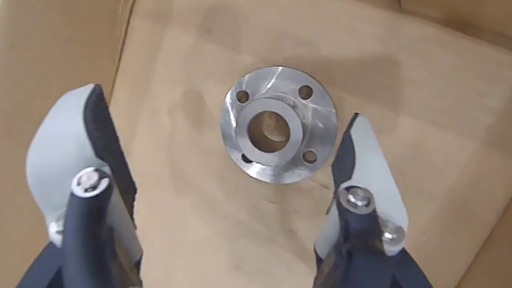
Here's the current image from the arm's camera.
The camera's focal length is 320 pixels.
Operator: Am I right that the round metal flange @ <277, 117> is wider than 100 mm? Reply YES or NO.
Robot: NO.
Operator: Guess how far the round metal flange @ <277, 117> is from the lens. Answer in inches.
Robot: About 5.7 in.
